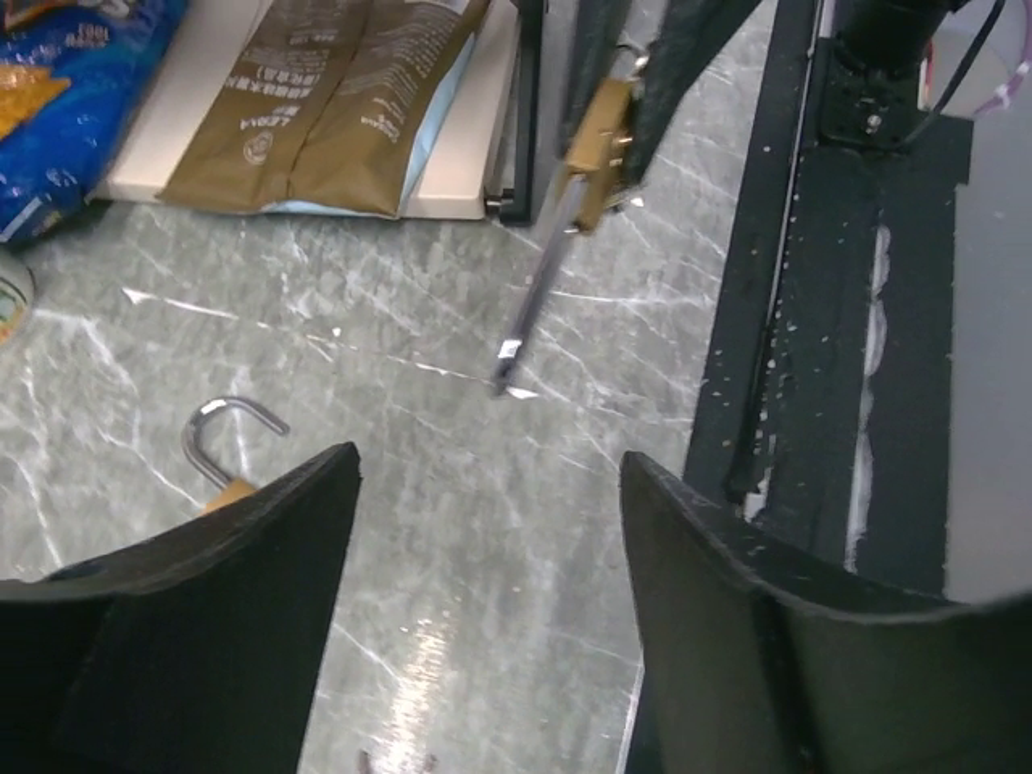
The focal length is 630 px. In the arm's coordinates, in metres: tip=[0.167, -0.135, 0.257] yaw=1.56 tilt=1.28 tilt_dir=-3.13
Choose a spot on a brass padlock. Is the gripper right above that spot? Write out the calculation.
Brass padlock: pixel (213, 471)
Where the gripper would land: (538, 581)
Gap right in the image ~ -0.212 m
Gap up in the image ~ 0.067 m
Image right, in the arm's axes = (cos(yaw), sin(yaw)) = (cos(1.56), sin(1.56)) = (0.011, 1.000)
Image up, in the arm's axes = (-sin(yaw), cos(yaw)) = (-1.000, 0.011)
Move = gap right * image right + gap up * image up = -0.212 * (0.011, 1.000) + 0.067 * (-1.000, 0.011) = (-0.069, -0.211) m
Goal = tip + move = (0.167, -0.135) + (-0.069, -0.211) = (0.098, -0.346) m
Length of the move = sqrt((-0.069)**2 + (-0.211)**2) = 0.222 m
Lined up (within 0.02 m)? 0.222 >= 0.02, so no
